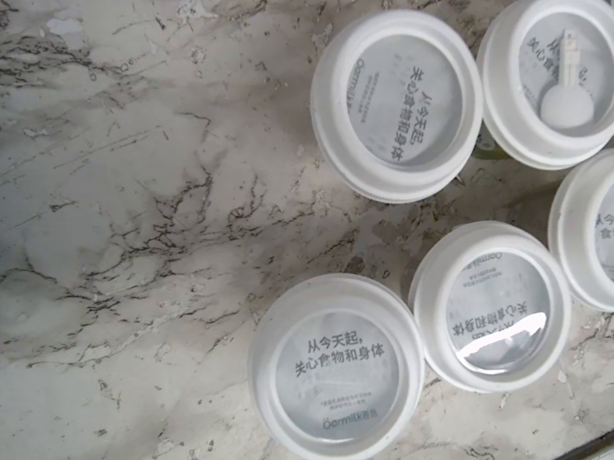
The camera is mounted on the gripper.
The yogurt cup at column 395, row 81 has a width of 67 mm.
